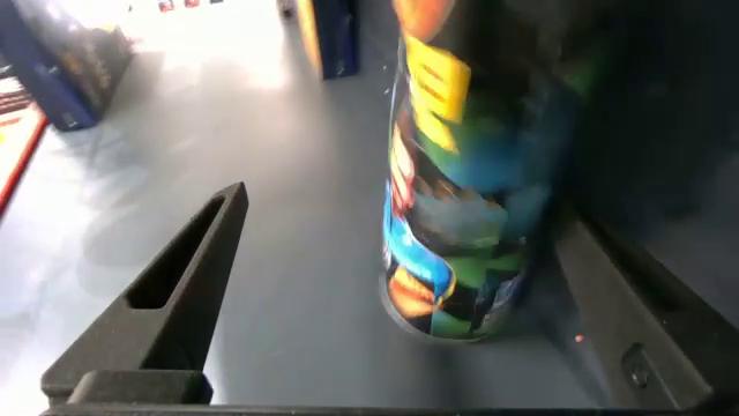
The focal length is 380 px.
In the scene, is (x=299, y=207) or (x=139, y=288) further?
(x=299, y=207)

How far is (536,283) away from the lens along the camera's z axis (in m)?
0.203

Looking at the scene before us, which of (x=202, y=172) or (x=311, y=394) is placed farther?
(x=202, y=172)

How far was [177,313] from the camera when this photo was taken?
7.6 cm

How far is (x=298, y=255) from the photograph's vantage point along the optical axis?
0.775 feet

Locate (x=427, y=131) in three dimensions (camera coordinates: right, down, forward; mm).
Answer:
(16, -21, 104)

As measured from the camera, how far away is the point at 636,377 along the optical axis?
0.253 feet

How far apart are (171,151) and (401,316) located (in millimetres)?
237

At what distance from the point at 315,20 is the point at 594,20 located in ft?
1.010

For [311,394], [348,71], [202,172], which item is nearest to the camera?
[311,394]

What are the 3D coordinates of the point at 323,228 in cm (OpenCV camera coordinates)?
(-2.9, 1.4, 25.1)

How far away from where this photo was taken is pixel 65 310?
214mm

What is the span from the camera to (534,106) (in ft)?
0.292

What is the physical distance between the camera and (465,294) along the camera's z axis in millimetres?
147

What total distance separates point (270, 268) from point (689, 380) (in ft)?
0.662

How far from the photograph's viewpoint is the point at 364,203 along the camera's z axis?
0.264 metres

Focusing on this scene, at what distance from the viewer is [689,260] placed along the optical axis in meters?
0.118

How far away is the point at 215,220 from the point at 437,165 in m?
0.063

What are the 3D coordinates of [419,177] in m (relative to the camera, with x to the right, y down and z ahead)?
(0.016, -0.009, 0.116)

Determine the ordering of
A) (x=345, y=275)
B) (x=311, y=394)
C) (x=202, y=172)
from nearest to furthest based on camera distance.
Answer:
1. (x=311, y=394)
2. (x=345, y=275)
3. (x=202, y=172)

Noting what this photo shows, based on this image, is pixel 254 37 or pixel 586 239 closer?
pixel 586 239

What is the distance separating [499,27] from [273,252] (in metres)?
0.195
